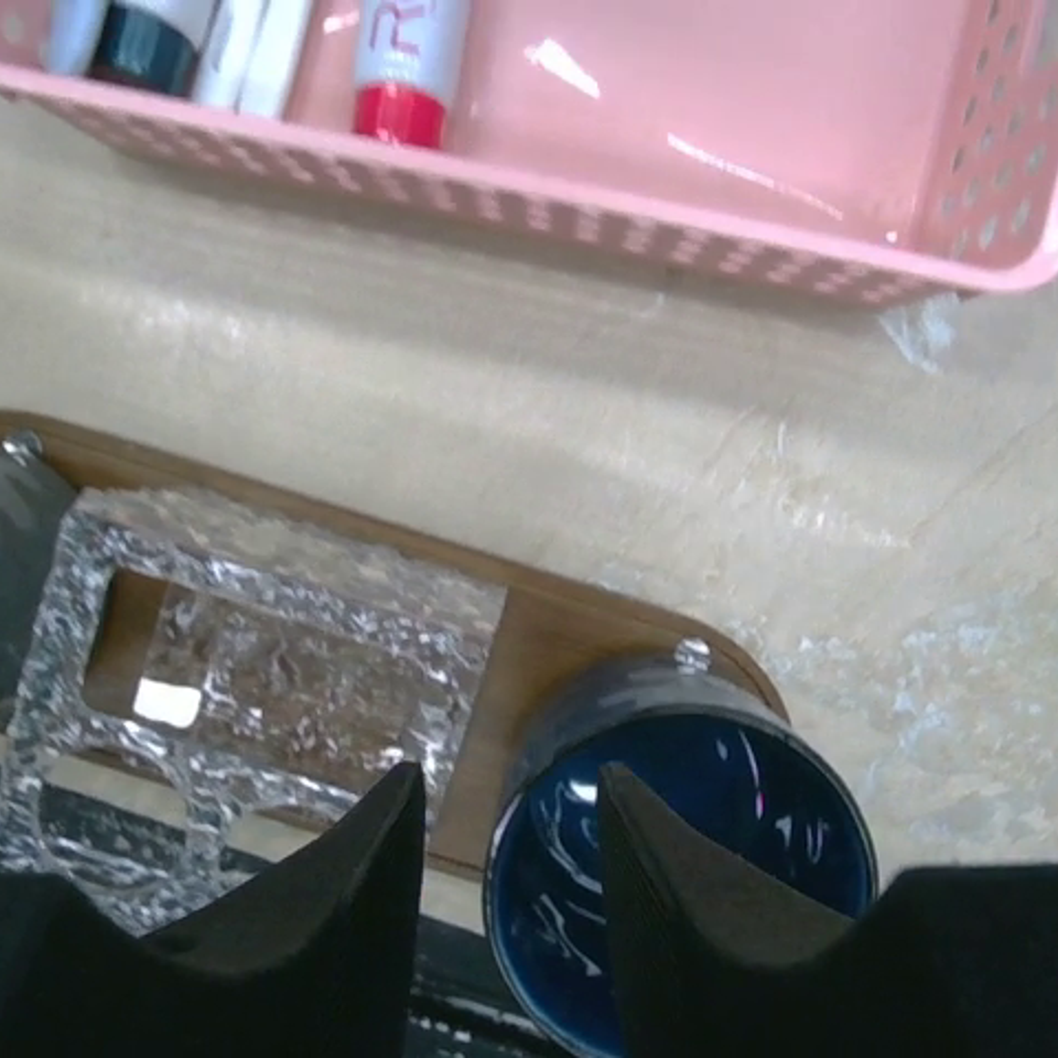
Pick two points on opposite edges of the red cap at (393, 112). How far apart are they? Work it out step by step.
Real size: about 2.6 cm
Edges: (358, 107), (445, 121)
Size in pixels = sqrt((445 - 358)^2 + (121 - 107)^2) = 88 px
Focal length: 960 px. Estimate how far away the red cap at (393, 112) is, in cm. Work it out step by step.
Depth = focal length * real size / size in pixels = 960 * 2.6 / 88 = 28.4 cm
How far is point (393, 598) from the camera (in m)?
0.23
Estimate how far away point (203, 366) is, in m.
0.32
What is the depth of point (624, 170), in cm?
30.9
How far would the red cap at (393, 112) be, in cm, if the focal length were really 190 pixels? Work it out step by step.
Depth = focal length * real size / size in pixels = 190 * 2.6 / 88 = 5.6 cm
